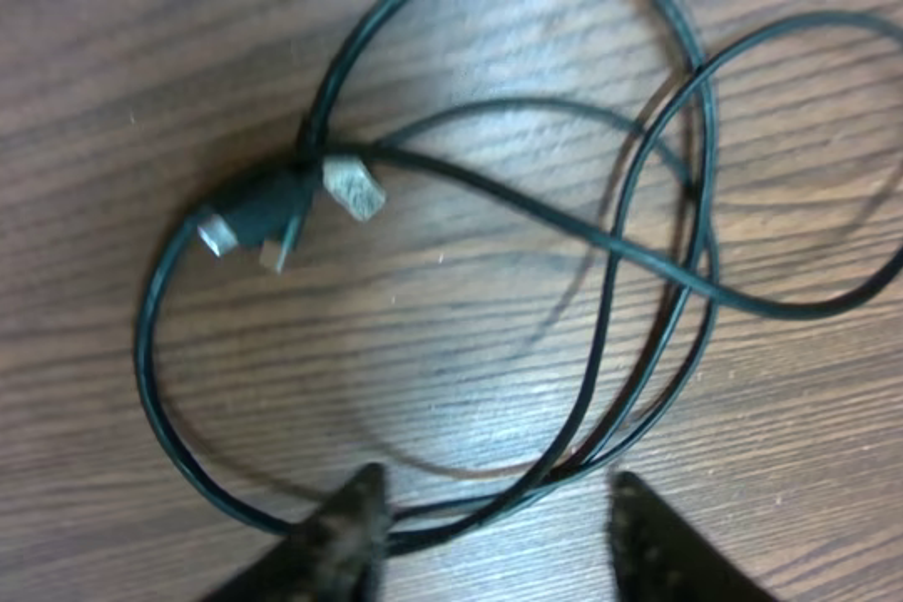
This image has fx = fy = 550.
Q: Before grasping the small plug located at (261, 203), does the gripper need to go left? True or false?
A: true
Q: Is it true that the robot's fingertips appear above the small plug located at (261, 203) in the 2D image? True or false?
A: false
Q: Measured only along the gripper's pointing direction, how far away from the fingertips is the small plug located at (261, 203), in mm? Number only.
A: 62
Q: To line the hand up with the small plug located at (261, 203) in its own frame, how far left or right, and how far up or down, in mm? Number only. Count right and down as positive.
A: [-61, -35]
